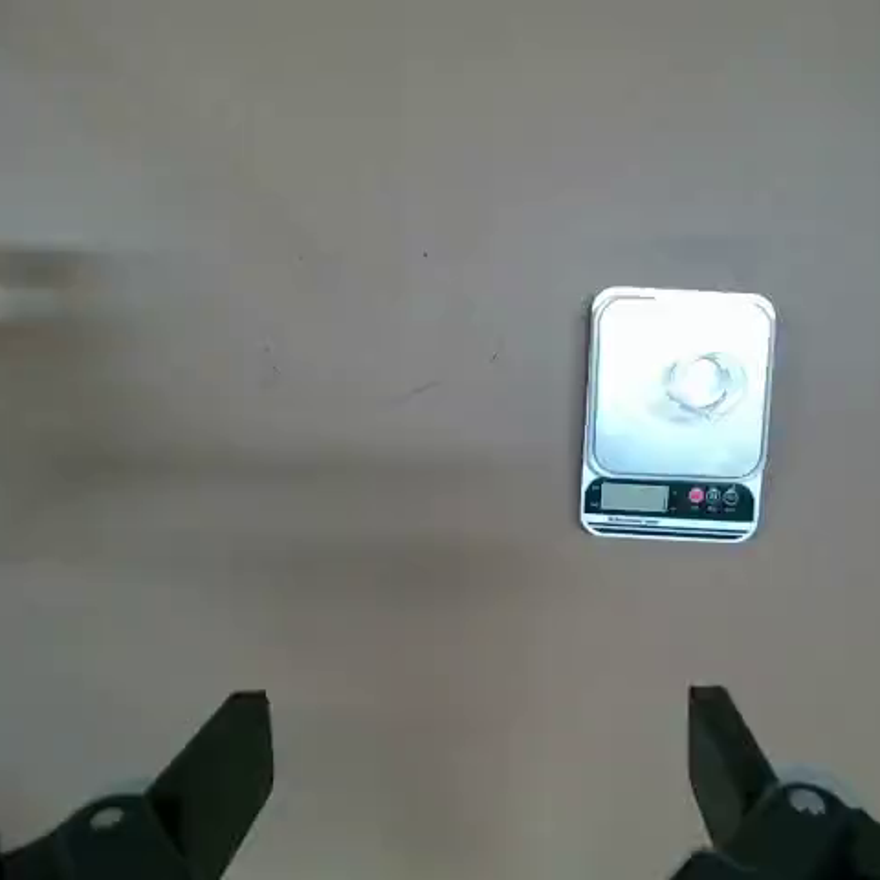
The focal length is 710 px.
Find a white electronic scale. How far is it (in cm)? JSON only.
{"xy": [640, 415], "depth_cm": 56.9}
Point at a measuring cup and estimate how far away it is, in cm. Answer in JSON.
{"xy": [706, 384], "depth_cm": 56.4}
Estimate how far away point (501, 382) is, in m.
0.596
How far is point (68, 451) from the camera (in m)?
0.609
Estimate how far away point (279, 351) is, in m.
0.596
